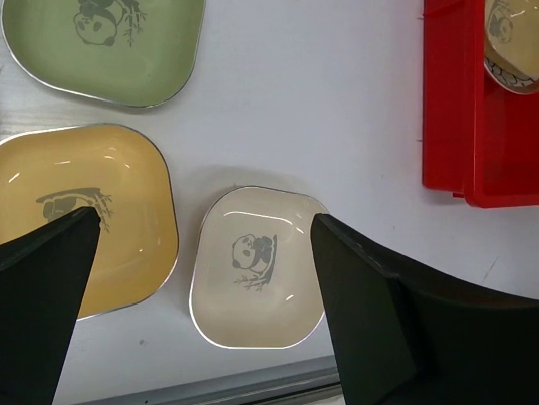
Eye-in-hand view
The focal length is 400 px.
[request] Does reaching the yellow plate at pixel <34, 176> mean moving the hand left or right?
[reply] left
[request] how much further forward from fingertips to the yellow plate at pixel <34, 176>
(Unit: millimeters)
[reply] 110 mm
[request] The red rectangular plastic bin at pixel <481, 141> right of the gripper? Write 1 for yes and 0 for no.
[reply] 1
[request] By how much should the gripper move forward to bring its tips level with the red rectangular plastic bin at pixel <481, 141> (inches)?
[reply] 7.7 in
